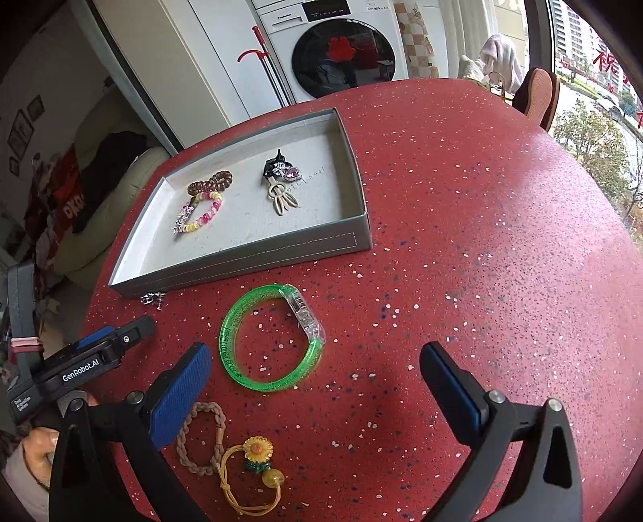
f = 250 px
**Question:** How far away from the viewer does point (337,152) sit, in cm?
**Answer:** 25.4 centimeters

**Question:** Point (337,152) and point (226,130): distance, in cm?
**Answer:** 33.0 centimeters

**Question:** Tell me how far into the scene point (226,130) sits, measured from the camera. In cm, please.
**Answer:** 43.9 centimeters

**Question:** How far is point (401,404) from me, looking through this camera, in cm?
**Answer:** 12.1 centimeters

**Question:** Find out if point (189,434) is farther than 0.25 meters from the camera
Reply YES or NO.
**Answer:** NO

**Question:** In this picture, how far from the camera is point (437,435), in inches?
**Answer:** 4.1 inches

